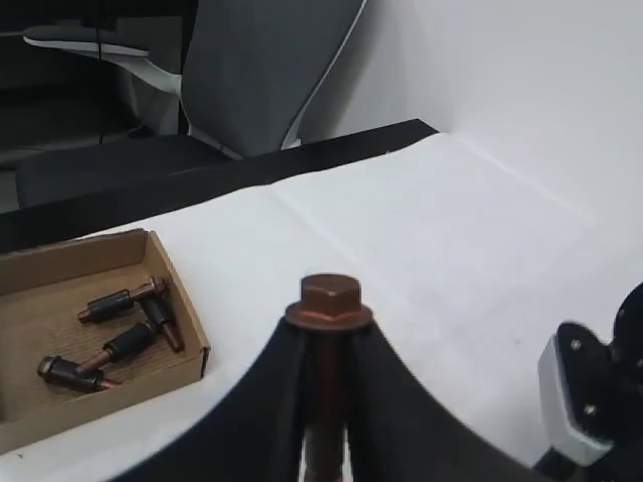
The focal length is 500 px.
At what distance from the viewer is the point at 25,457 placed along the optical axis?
0.346 metres

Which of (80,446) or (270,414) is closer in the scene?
(270,414)

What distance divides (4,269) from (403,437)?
1.485 ft

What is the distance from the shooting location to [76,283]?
1.516 ft

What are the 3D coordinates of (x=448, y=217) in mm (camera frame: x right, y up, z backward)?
(168, 31, -656)

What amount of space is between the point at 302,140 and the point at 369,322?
104.8cm

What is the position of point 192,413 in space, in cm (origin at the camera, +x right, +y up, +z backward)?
(-9.9, -13.2, -39.0)

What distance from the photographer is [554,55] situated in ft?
2.249

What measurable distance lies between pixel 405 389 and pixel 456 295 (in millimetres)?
480

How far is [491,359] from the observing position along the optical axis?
1.590 feet

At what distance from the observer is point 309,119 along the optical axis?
114.7 cm

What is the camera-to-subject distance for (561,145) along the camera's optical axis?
28.45 inches

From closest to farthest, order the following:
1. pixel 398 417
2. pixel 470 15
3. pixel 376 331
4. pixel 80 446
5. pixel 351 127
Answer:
pixel 398 417, pixel 376 331, pixel 80 446, pixel 470 15, pixel 351 127

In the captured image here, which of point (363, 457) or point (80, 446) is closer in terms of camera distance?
point (363, 457)

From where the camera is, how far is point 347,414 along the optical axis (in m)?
0.111

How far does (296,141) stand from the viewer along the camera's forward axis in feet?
3.266

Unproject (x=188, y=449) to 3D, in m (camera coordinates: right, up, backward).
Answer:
(-0.017, -0.027, -0.067)

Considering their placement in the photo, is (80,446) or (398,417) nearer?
(398,417)

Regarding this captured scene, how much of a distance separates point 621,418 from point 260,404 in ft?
0.845

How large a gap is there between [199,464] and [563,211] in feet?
2.480

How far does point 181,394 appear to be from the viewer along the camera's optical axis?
400 mm

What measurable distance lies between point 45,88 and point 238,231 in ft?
5.734

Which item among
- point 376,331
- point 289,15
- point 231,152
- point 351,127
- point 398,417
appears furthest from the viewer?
point 231,152
